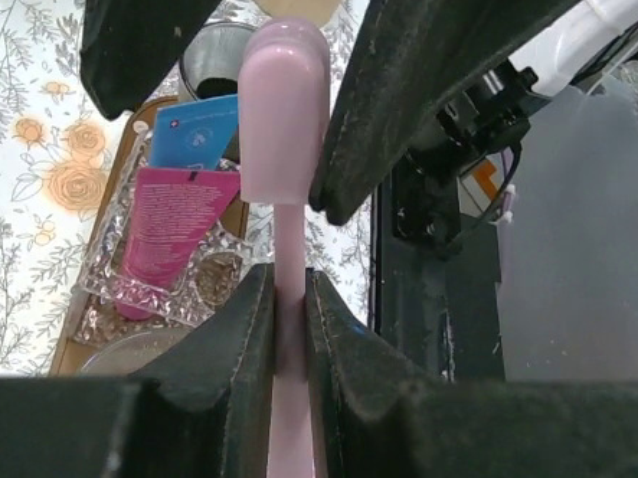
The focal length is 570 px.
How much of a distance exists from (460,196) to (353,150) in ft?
1.64

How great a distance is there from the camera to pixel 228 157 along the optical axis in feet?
1.08

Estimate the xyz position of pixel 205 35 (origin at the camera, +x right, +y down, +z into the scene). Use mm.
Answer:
(-68, -121, 328)

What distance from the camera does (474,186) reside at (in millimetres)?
574

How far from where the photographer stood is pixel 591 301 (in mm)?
577

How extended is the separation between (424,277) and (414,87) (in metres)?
0.42

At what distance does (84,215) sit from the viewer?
1.262 feet

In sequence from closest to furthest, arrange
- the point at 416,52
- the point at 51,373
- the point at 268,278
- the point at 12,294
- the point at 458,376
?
the point at 416,52 < the point at 268,278 < the point at 51,373 < the point at 12,294 < the point at 458,376

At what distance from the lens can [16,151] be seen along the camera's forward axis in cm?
38.3

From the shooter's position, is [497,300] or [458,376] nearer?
[458,376]

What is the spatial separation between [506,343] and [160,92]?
366 mm

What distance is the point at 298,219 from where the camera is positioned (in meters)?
0.12

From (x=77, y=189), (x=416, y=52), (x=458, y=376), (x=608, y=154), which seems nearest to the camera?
(x=416, y=52)

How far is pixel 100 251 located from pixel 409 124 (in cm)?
22.1

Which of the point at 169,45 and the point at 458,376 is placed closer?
the point at 169,45

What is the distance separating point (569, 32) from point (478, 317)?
0.24 meters

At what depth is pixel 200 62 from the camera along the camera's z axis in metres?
0.34

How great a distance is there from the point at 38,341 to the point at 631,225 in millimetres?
633

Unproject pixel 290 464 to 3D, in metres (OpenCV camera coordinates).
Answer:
(-0.007, 0.054, 0.137)

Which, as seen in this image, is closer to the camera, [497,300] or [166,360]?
[166,360]

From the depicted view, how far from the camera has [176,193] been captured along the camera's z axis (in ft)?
0.76

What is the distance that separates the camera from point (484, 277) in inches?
20.70

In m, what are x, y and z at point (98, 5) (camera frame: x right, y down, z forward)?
(-0.036, -0.038, 0.089)
